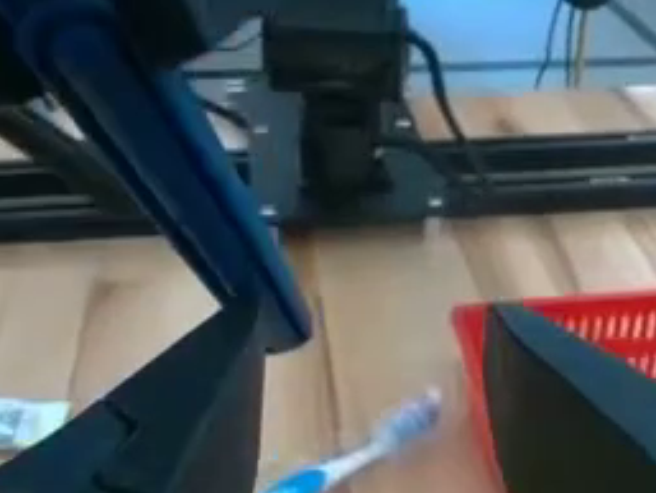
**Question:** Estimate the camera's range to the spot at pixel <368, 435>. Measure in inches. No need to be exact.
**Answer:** 16 in

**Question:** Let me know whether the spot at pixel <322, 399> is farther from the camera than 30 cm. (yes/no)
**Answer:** Yes

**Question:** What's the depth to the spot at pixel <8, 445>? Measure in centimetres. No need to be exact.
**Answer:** 39 cm

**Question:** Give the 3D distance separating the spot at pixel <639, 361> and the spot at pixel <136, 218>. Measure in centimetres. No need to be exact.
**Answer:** 31 cm

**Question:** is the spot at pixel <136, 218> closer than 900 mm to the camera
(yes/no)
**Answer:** Yes

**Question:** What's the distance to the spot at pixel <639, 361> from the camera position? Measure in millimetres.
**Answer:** 426 mm

